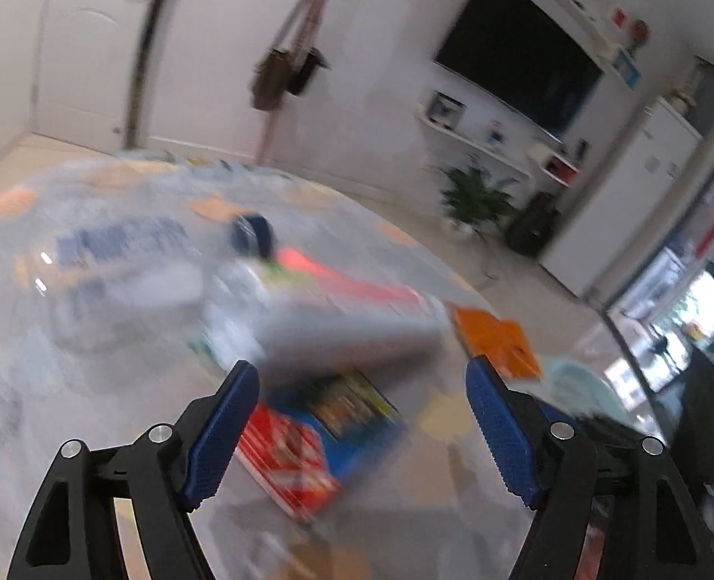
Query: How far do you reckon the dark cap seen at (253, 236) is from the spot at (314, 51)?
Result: Roughly 131.8 cm.
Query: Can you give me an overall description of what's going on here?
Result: A gripper with two black fingers and blue pads is held over a table with a patterned covering, where a bottle-like item with a dark cap, a clear plastic package, a red and blue packet and an orange item are lying. Behind the table is a room with white walls, a black wall-mounted screen, small shelves, a green potted plant and bags hanging up. The view is tilted and the items on the table are blurred.
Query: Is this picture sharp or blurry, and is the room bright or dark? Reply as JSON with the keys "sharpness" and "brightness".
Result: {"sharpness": "blurry", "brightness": "bright"}
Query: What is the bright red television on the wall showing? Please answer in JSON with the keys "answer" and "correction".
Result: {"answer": "nothing visible", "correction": "The screen on the wall is black, not bright red, and it looks blank."}
